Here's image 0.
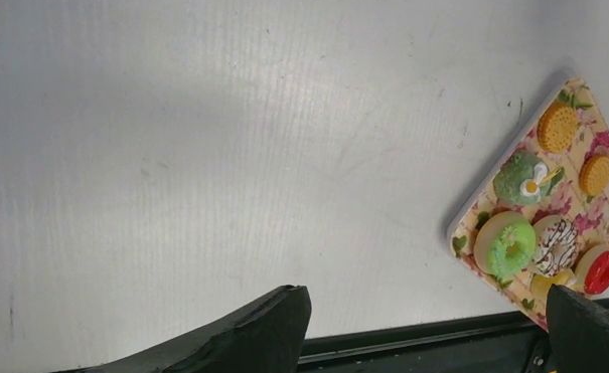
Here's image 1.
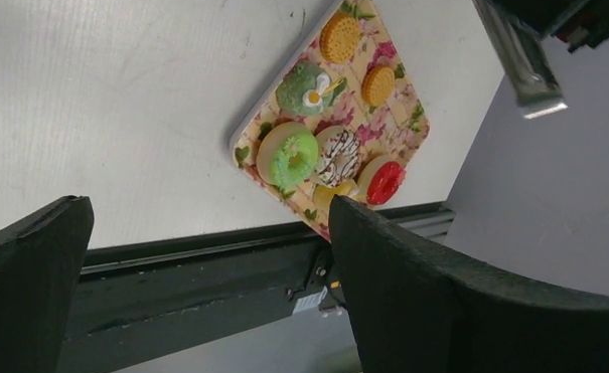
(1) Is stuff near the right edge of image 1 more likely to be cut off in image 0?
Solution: Yes.
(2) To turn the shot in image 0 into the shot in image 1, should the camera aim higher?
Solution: No.
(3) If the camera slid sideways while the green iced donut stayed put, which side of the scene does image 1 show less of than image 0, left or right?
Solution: Left.
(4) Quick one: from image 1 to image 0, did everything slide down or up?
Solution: Down.
